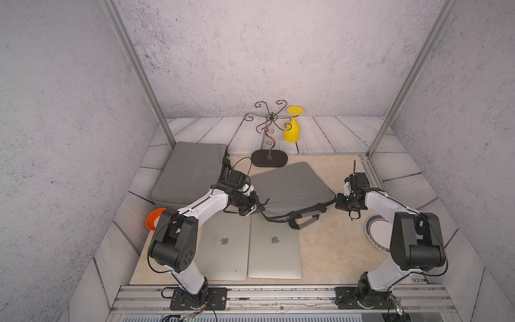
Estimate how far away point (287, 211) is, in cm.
89.5
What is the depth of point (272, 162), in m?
1.18
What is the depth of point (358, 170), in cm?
116.2
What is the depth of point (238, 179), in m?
0.75
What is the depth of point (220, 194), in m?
0.63
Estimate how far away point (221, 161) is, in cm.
111.1
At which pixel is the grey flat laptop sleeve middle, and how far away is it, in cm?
(184, 176), 102.7 cm
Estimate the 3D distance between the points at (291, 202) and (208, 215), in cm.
46.2
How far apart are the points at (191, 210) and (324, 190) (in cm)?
71.3
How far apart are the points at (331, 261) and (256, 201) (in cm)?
40.3
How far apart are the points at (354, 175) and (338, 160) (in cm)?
44.4
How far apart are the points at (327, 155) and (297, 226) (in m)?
0.52
